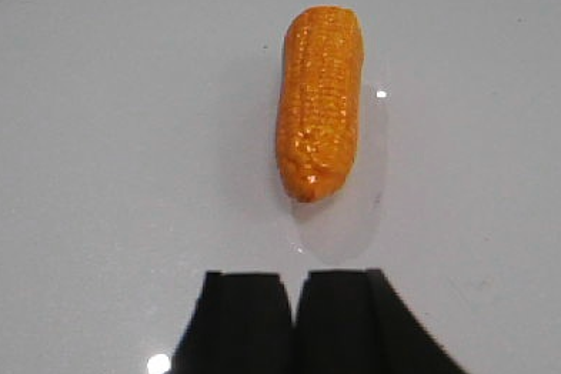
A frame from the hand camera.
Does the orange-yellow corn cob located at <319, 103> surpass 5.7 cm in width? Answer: No.
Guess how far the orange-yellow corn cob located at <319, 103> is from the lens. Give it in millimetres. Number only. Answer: 327
